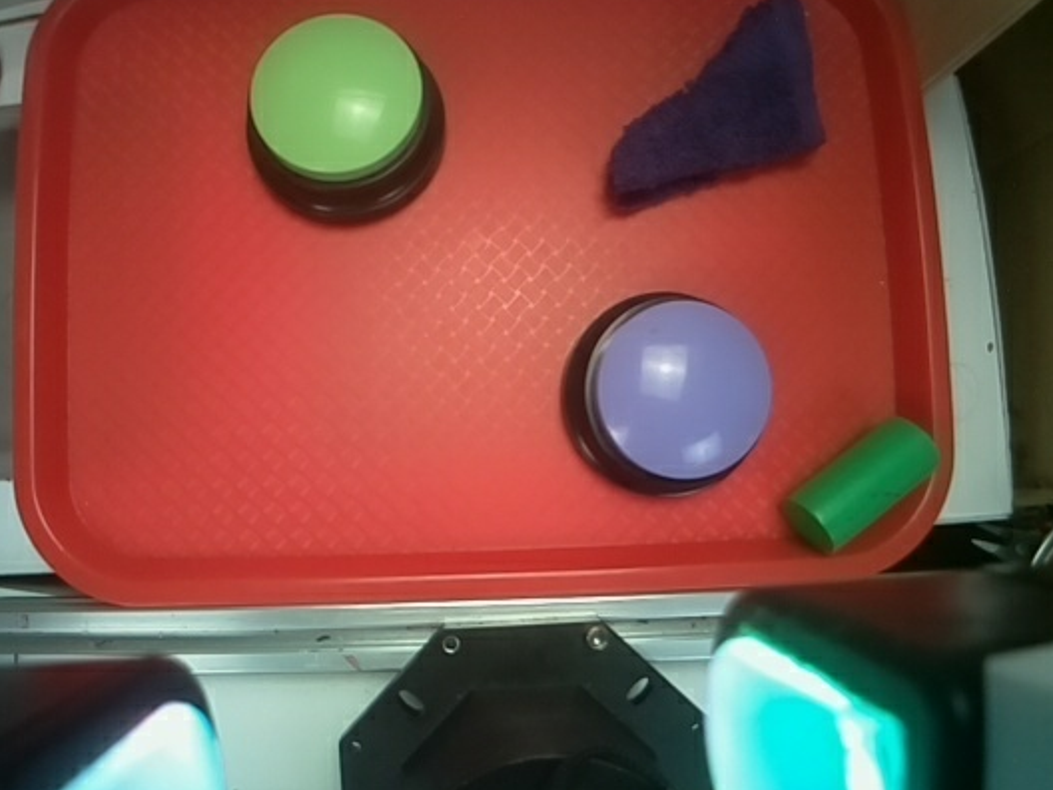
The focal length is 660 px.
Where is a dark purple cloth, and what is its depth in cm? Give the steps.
Position in the image: (722, 100)
Edge pixels: (689, 82), (773, 167)
Span in pixels = sqrt((773 - 689)^2 + (167 - 82)^2) = 120 px
Actual span ≈ 5.4 cm
Distance = focal length * actual span / span in pixels = 660 * 5.4 / 120 = 29.7 cm
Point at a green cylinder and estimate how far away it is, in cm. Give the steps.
Position in the image: (862, 481)
Edge pixels: (798, 536), (928, 433)
Span in pixels = sqrt((928 - 798)^2 + (536 - 433)^2) = 166 px
Actual span ≈ 7.1 cm
Distance = focal length * actual span / span in pixels = 660 * 7.1 / 166 = 28.2 cm
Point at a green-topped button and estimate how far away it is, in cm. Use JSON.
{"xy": [346, 110], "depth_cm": 25.6}
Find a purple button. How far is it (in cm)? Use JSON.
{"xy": [673, 394], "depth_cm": 26.1}
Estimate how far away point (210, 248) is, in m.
0.291
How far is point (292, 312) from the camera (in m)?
0.290
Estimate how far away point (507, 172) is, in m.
0.293
